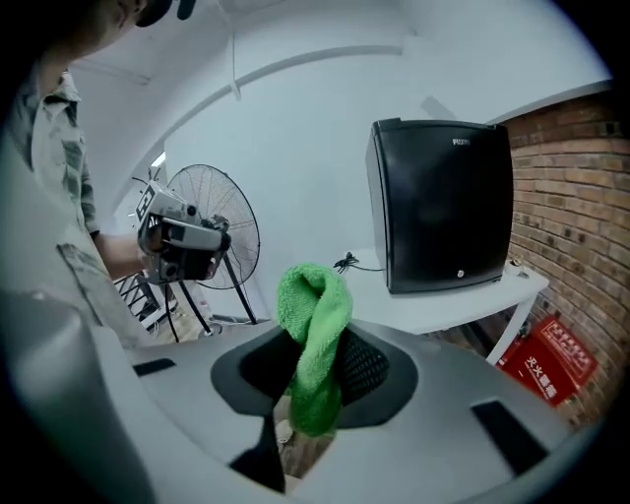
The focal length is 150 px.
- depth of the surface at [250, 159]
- Looking through the camera, the surface at [250, 159] is about 92.0 centimeters away.
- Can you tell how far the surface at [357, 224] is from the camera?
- Looking through the camera, the surface at [357, 224] is about 93.7 centimeters away.
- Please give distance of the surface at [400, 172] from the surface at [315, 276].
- Going straight from the surface at [400, 172] to the surface at [315, 276] covers 34.6 centimeters.
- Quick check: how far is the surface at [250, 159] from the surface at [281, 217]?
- Straight-line distance, the surface at [250, 159] to the surface at [281, 217]: 47.4 centimeters.
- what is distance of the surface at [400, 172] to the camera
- The photo places the surface at [400, 172] at a depth of 30.0 centimeters.
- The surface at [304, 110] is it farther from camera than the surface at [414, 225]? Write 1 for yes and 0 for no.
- 1
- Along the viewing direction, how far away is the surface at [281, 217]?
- In this image, the depth of the surface at [281, 217] is roughly 101.0 centimeters.
